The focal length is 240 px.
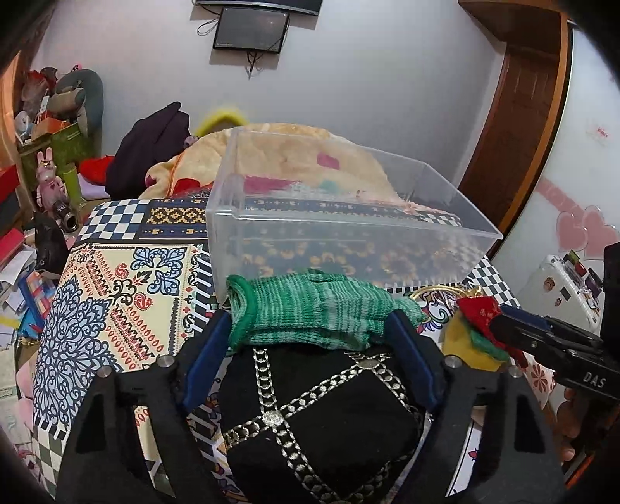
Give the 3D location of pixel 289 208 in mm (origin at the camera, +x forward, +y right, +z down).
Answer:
(262, -23, -46)

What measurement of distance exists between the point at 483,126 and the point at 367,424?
2.559 m

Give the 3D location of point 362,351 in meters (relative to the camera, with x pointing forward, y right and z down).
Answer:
(0.103, 0.025, 0.047)

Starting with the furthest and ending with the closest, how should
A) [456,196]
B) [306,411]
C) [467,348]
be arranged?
[456,196] > [467,348] > [306,411]

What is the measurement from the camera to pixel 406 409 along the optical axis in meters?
0.073

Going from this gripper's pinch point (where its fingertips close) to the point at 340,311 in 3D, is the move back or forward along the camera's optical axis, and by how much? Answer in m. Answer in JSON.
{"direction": "back", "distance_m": 0.024}

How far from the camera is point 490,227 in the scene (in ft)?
0.638

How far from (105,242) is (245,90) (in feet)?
4.648

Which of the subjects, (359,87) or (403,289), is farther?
(359,87)

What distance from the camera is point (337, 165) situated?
0.897 feet

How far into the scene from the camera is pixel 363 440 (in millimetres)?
66

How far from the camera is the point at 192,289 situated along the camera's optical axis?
161 mm

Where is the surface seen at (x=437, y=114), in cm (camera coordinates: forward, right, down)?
(153.9, 105.8, -113.0)

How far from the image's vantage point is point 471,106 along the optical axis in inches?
59.55

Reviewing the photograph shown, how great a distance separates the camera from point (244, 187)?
0.264 meters

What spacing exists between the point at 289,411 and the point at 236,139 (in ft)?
0.726

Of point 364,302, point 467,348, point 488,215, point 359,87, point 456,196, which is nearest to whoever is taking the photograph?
point 364,302

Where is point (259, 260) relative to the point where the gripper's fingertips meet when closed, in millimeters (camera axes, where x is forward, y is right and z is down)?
(11, -30, -28)

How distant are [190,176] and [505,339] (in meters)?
0.661

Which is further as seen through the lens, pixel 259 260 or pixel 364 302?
pixel 259 260

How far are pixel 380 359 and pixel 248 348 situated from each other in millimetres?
62

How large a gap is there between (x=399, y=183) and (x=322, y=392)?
29.5 cm

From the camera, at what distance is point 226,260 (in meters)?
0.133

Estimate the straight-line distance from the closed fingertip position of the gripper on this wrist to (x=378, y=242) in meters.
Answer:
0.063

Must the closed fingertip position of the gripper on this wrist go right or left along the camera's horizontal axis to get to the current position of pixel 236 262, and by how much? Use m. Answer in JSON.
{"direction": "left", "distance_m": 0.044}

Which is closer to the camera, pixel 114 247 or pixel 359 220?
pixel 359 220

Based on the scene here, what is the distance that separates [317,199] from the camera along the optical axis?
289 mm
